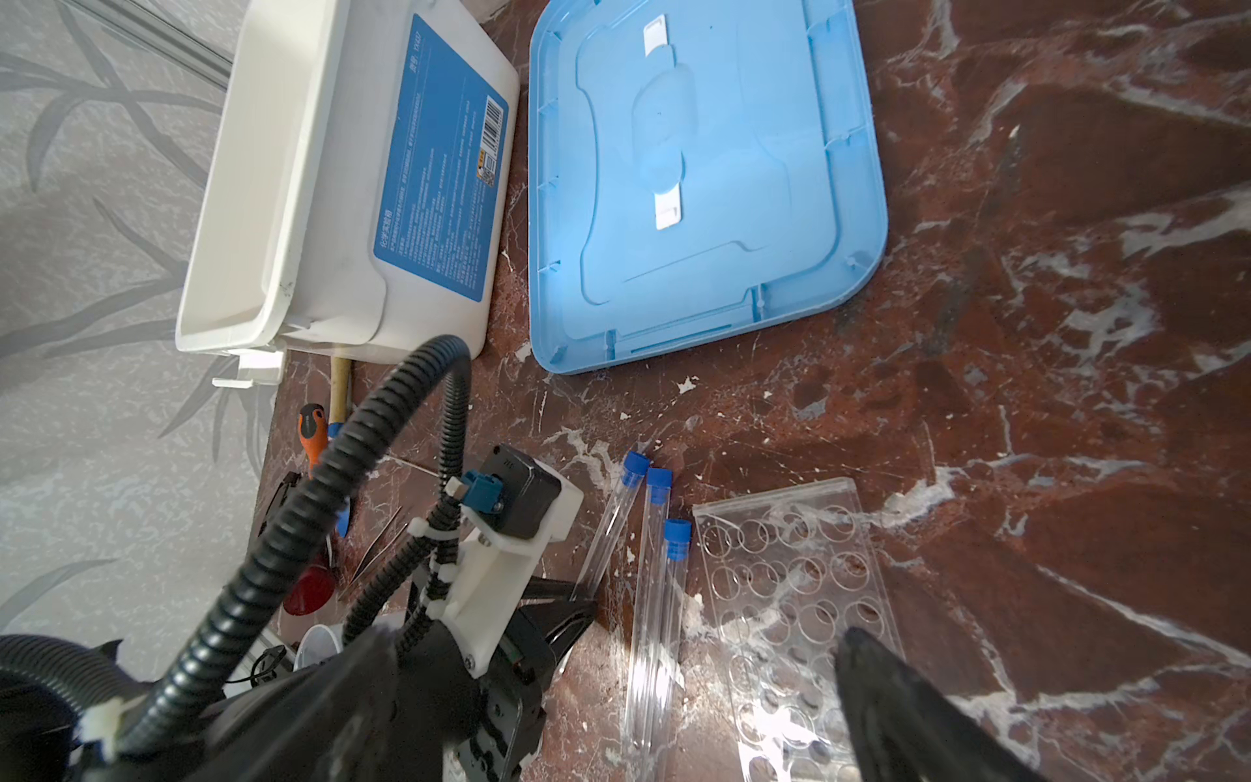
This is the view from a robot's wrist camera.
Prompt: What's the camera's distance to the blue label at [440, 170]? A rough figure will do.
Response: About 36 centimeters.

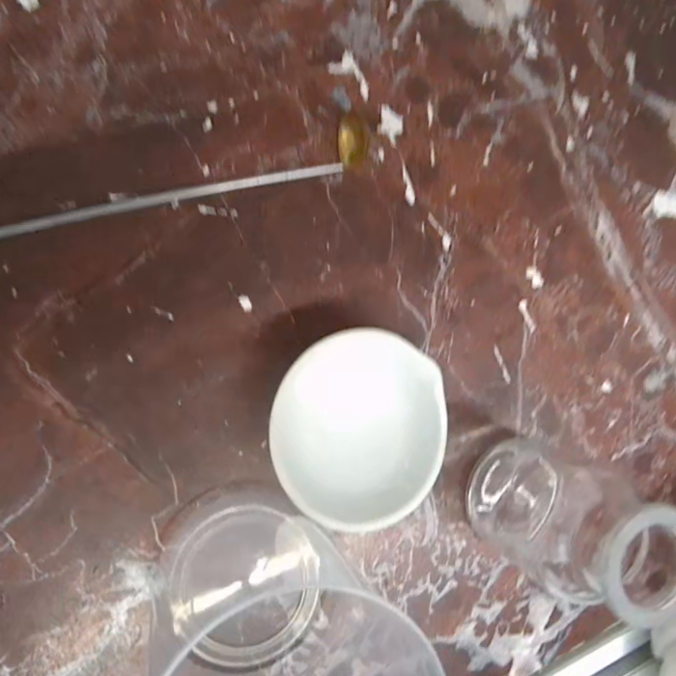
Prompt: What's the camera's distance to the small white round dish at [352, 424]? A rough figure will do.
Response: About 24 centimeters.

